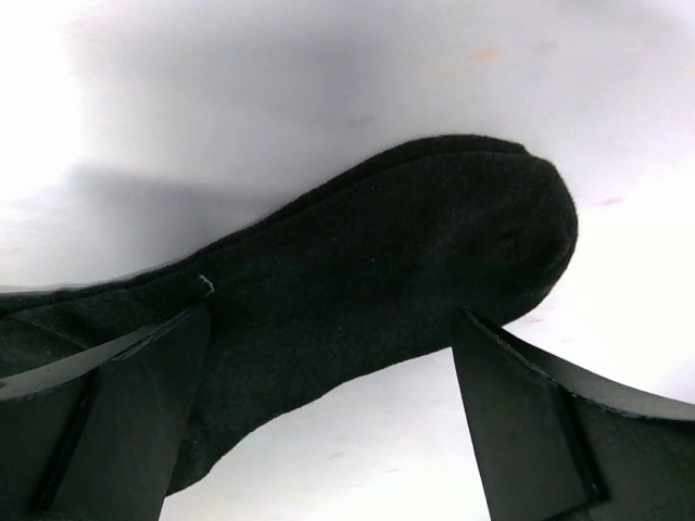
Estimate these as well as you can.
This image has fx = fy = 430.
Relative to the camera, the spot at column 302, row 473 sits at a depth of 0.23 meters.
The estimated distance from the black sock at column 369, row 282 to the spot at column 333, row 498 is 0.17 meters.
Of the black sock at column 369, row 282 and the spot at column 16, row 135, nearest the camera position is the spot at column 16, row 135.
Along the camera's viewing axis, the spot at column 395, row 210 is 0.15 meters out.
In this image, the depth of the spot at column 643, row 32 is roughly 0.14 meters.
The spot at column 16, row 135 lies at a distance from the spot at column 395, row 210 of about 0.11 meters.
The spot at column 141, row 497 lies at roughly 0.10 meters from the camera.
